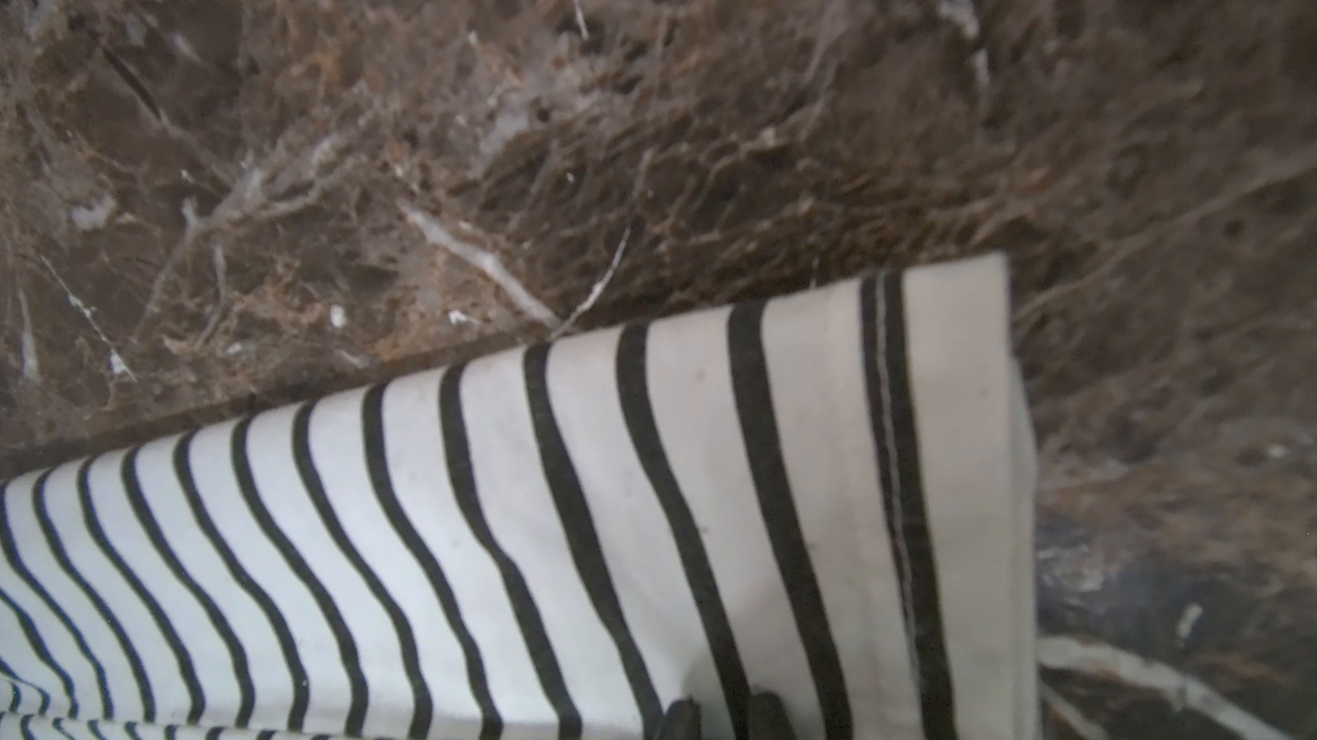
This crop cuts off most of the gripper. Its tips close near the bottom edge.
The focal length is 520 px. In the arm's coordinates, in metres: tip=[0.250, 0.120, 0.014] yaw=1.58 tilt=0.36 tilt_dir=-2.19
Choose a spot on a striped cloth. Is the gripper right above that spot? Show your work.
Striped cloth: at (360, 619)
Where the gripper would land: (720, 726)
Error right in the picture ≈ -0.084 m
Error up in the picture ≈ 0.006 m
Picture right, in the arm's axes = (cos(yaw), sin(yaw)) = (cos(1.58), sin(1.58)) = (-0.009, 1.000)
Picture up, in the arm's axes = (-sin(yaw), cos(yaw)) = (-1.000, -0.009)
Move = error right × picture right + error up × picture up = -0.084 × (-0.009, 1.000) + 0.006 × (-1.000, -0.009) = (-0.005, -0.084) m
Goal = tip + move = (0.250, 0.120) + (-0.005, -0.084) = (0.245, 0.036) m
Distance to move = √((-0.005)² + (-0.084)²) = 0.084 m
Lined up (within 0.02 m)? 0.084 ≥ 0.02, so no
